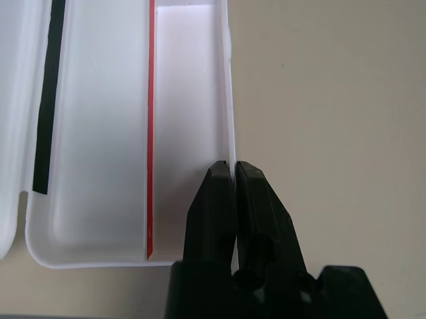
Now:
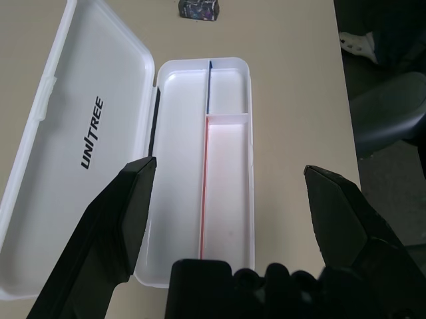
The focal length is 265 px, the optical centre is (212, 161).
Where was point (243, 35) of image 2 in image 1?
out of view
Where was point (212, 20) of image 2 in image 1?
out of view
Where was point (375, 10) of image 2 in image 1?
out of view
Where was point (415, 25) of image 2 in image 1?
out of view
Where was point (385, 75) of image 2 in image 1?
out of view
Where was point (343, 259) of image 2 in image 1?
on the gripper
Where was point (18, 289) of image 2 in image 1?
out of view
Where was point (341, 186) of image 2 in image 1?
on the gripper
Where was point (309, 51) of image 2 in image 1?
out of view
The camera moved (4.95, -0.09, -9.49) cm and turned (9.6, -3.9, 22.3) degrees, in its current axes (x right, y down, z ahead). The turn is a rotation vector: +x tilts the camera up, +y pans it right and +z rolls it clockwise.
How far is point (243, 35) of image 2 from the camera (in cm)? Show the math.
Match in image 1: out of view, so can't triangulate
Depth by eye ≈ 26.9 cm
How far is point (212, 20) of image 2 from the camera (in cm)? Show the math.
Match in image 1: out of view, so can't triangulate
Depth by eye ≈ 28.1 cm
